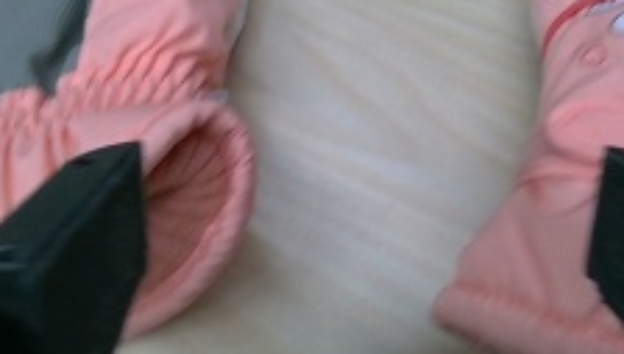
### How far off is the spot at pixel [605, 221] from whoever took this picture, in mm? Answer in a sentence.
Looking through the camera, the spot at pixel [605, 221] is about 91 mm away.

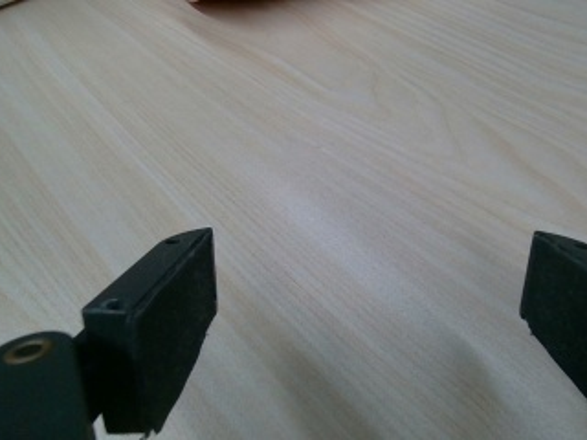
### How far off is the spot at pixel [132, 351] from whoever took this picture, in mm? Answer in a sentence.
Looking through the camera, the spot at pixel [132, 351] is about 63 mm away.

